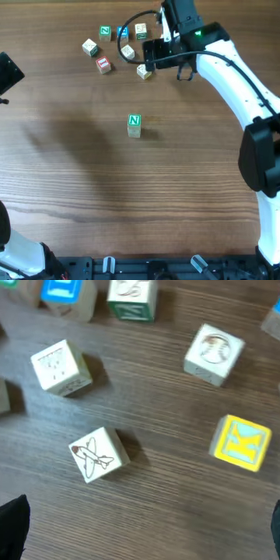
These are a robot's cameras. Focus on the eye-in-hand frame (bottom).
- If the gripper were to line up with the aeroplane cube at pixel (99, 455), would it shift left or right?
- left
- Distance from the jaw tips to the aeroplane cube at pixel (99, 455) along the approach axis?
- about 7.8 centimetres
